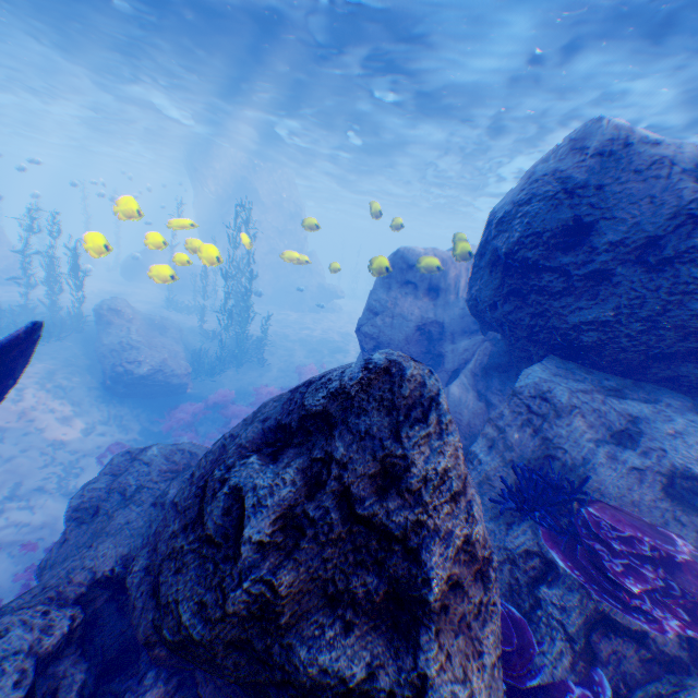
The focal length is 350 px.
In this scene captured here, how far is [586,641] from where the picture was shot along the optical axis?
339cm

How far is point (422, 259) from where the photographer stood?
33.2 feet

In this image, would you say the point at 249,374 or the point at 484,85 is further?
the point at 249,374

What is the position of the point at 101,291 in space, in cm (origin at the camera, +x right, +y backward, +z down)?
(-1893, -2675, -439)

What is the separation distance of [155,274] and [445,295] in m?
7.95

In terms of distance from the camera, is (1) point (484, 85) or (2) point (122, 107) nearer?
(1) point (484, 85)

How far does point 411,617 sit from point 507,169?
1004 inches

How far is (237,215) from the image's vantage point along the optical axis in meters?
17.1

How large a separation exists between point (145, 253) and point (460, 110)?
27618 millimetres

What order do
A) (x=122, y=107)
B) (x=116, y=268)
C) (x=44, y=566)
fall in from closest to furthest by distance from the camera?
(x=44, y=566) < (x=122, y=107) < (x=116, y=268)

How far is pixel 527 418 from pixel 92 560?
18.6 ft

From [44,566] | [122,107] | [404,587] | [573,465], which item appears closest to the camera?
[404,587]

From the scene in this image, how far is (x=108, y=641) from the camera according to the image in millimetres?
3463

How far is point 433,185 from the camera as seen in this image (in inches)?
1164

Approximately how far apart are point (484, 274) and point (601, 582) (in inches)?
209

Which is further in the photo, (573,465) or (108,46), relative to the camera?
(108,46)

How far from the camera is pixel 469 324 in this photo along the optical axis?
984 centimetres

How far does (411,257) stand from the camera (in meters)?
10.4

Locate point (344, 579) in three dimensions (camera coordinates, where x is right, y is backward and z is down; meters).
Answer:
(-0.03, -2.21, 1.46)

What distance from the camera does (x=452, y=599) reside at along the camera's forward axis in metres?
2.31

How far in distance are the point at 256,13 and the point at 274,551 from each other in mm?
15188

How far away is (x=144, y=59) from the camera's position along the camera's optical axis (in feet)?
51.7

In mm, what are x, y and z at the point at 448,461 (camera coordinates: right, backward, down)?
(679, -2373, 768)
